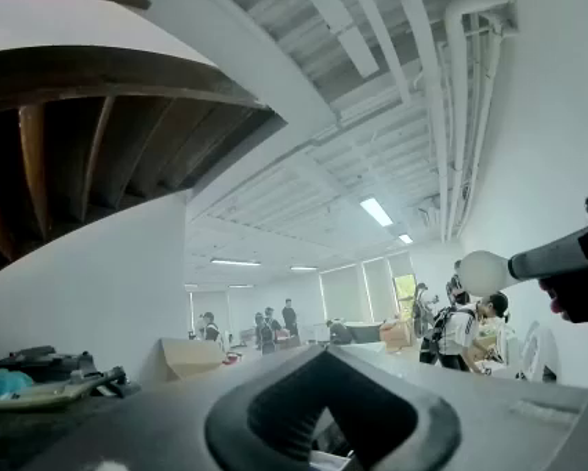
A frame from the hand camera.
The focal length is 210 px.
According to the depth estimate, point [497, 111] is 94 centimetres from the camera.
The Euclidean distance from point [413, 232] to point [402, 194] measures 164 centimetres.
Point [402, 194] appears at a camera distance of 271 centimetres.
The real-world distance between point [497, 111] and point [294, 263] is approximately 431 centimetres.
